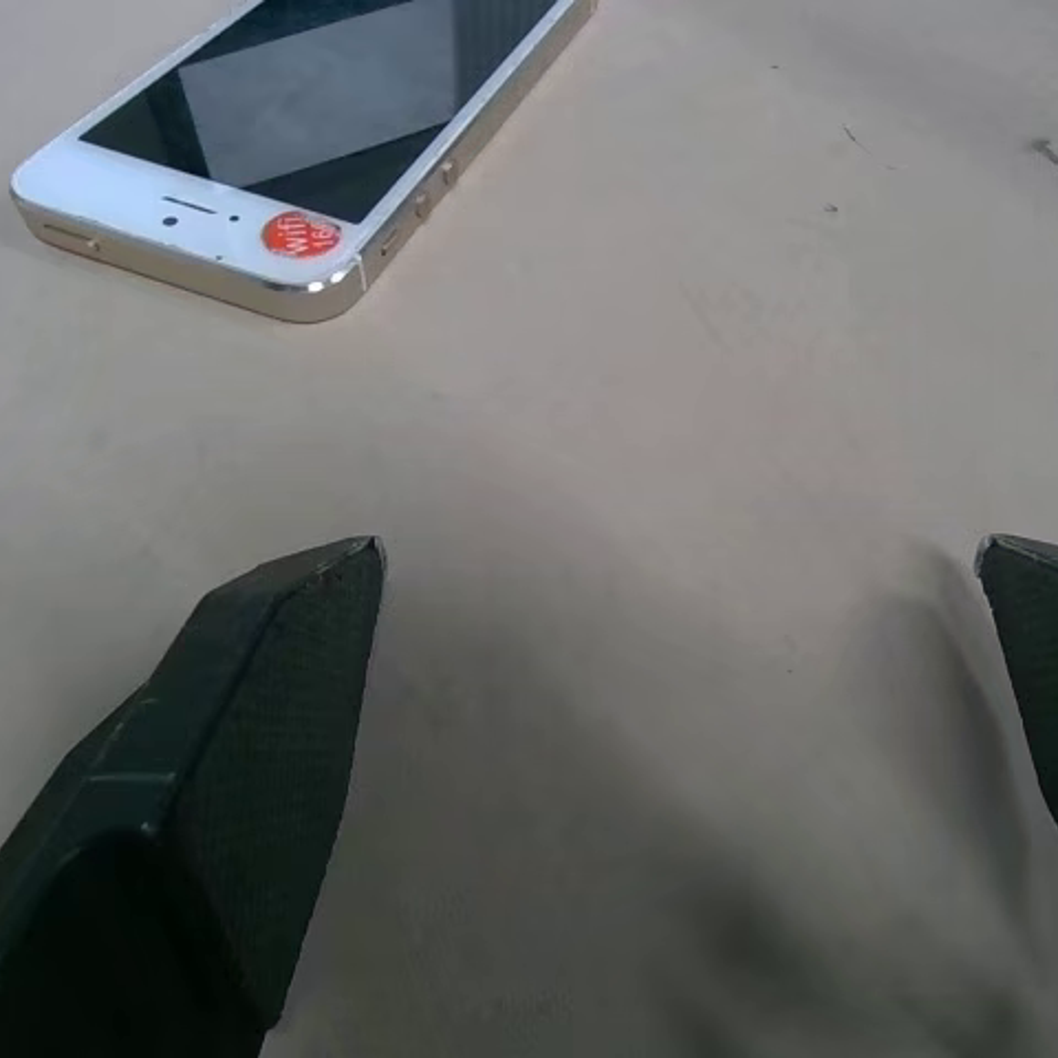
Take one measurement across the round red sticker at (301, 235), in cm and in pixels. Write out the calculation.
True size: about 1.1 cm
Opposite edges: (261, 235), (340, 235)
Apparent size = 340 - 261 = 79 px
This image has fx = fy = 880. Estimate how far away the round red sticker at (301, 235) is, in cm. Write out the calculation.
Distance from the camera = focal length * true size / apparent size = 880 * 1.1 / 79 = 12.3 cm
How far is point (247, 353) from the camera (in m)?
0.125
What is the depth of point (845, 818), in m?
0.093
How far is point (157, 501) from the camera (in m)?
0.109
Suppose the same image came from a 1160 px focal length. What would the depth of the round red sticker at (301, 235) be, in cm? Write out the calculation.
Distance from the camera = focal length * true size / apparent size = 1160 * 1.1 / 79 = 16.2 cm
